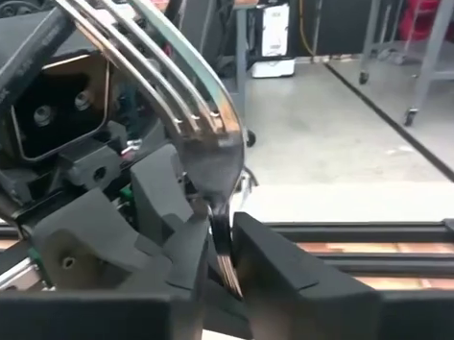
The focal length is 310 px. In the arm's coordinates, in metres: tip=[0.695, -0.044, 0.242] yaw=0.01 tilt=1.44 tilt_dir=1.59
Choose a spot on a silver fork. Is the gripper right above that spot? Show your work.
Silver fork: at (202, 110)
Going straight down, the gripper lands at: (218, 223)
Gap right in the image ≈ -0.003 m
Gap up in the image ≈ 0.004 m
Image right, in the arm's axes = (cos(yaw), sin(yaw)) = (cos(0.01), sin(0.01)) = (1.000, 0.010)
Image up, in the arm's axes = (-sin(yaw), cos(yaw)) = (-0.010, 1.000)
Move = gap right × image right + gap up × image up = -0.003 × (1.000, 0.010) + 0.004 × (-0.010, 1.000) = (-0.003, 0.004) m
Goal = tip + move = (0.695, -0.044) + (-0.003, 0.004) = (0.692, -0.040) m
Length of the move = √((-0.003)² + 0.004²) = 0.005 m
Lined up (within 0.02 m)? 0.005 < 0.02, so yes
